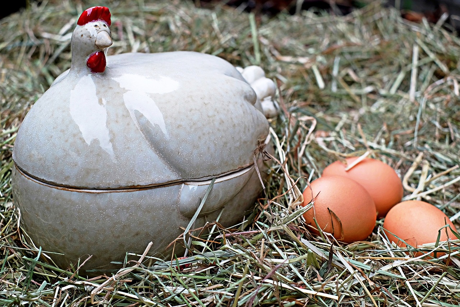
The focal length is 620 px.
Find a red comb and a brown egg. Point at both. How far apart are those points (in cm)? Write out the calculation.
Red comb: at (95, 16), depth: about 40.7 cm
Brown egg: at (372, 181), depth: about 49.1 cm
Gap across the image: about 23.2 cm
Depth gap = 49.1 - 40.7 = 8.4 cm
Distance = sqrt(gap across the image^2 + depth gap^2) = sqrt(23.2^2 + 8.4^2) = 24.7 cm
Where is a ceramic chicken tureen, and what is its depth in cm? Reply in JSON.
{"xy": [136, 148], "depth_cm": 40.1}
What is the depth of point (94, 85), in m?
0.41
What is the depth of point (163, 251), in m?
0.43
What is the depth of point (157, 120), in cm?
40.6
